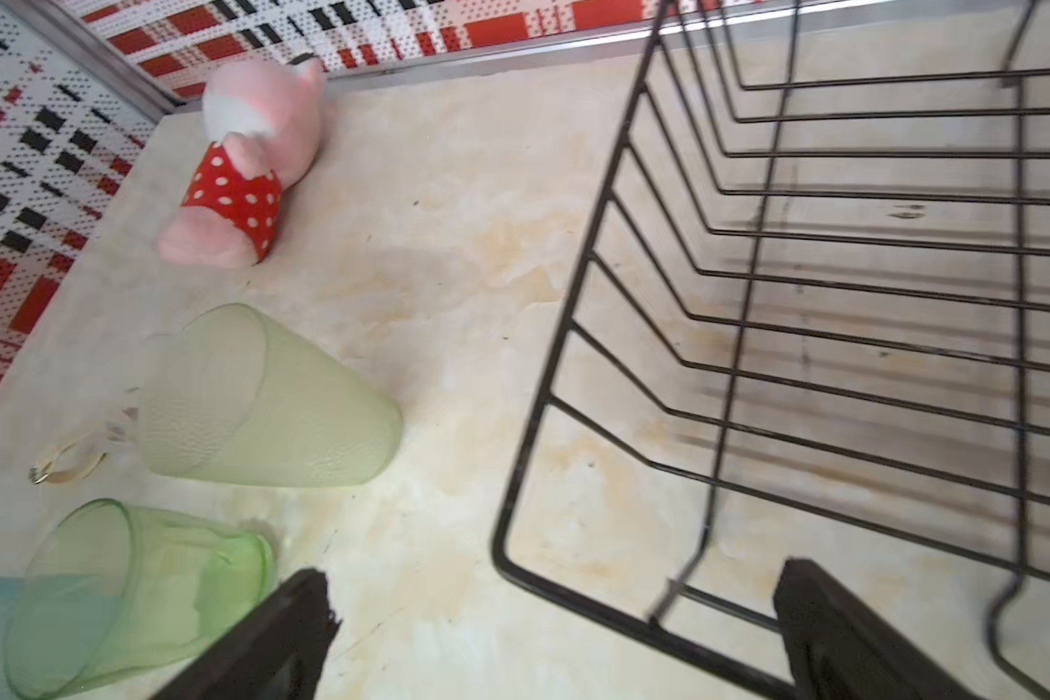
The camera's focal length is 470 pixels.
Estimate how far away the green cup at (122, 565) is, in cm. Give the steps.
Actual span ~ 8.6 cm
Edge pixels: (101, 500), (156, 667)
Span in the image = sqrt((156 - 101)**2 + (667 - 500)**2) = 176 px
Depth = focal length * actual span / span in the image = 470 * 8.6 / 176 = 23.0 cm
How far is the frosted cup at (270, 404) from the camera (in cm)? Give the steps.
Actual span ~ 7.6 cm
Edge pixels: (264, 484), (277, 322)
Span in the image = sqrt((277 - 264)**2 + (484 - 322)**2) = 163 px
Depth = focal length * actual span / span in the image = 470 * 7.6 / 163 = 21.9 cm
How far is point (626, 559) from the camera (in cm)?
23.3
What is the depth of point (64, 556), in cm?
25.0
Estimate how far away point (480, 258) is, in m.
0.341
